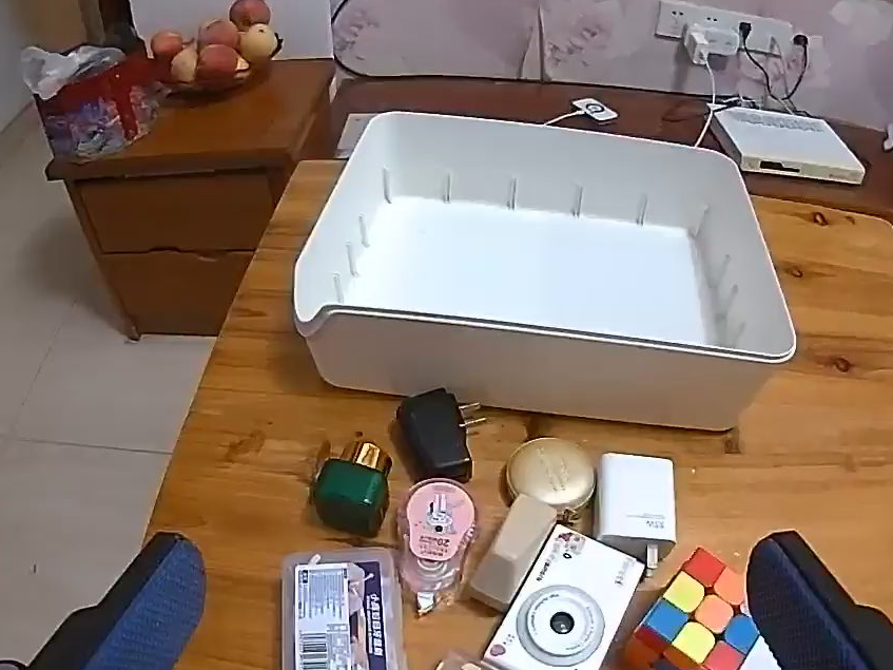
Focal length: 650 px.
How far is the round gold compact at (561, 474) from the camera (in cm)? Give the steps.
True span ≈ 5.3 cm
Edge pixels: (507, 463), (595, 482)
Span in pixels = sqrt((595 - 507)^2 + (482 - 463)^2) = 90 px
Depth = focal length * true span / span in pixels = 650 * 5.3 / 90 = 38.3 cm
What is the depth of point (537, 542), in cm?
32.5
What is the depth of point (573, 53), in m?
1.33
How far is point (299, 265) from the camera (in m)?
0.38
